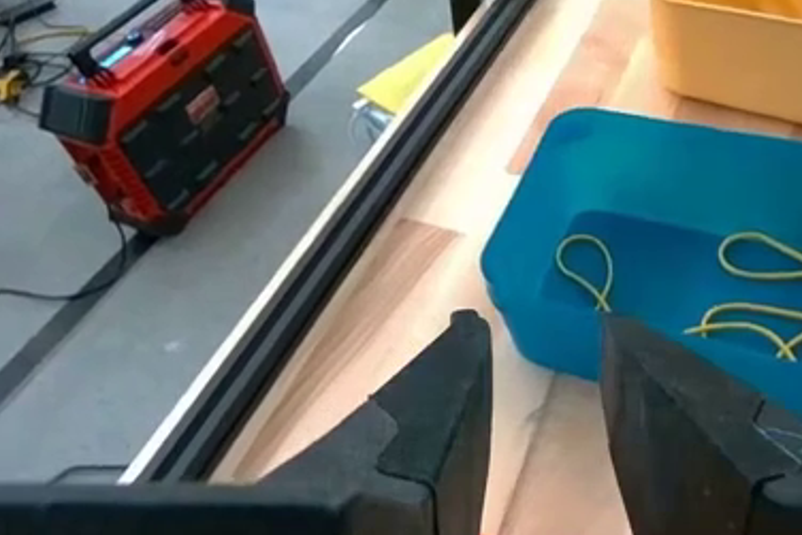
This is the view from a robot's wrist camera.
| the blue basket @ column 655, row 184 L/R of the jaws | Right. |
| the blue basket distance from viewpoint | 37.5cm. |
